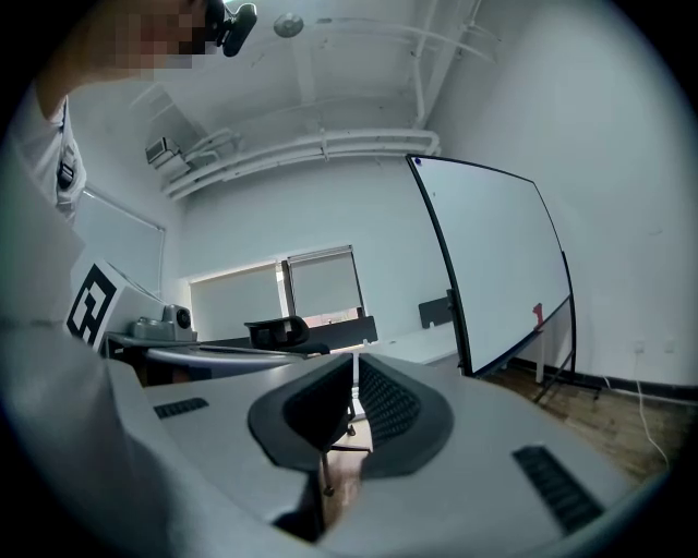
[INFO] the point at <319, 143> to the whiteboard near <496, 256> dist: 6.2 feet
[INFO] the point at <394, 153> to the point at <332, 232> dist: 4.0 feet
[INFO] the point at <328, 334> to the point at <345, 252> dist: 2.9 feet
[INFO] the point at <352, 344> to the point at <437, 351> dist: 2.4 feet
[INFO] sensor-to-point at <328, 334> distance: 4.6 feet
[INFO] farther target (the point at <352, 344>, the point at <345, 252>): the point at <345, 252>
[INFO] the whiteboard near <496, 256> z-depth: 1.7 feet
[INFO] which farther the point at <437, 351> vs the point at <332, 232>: the point at <332, 232>
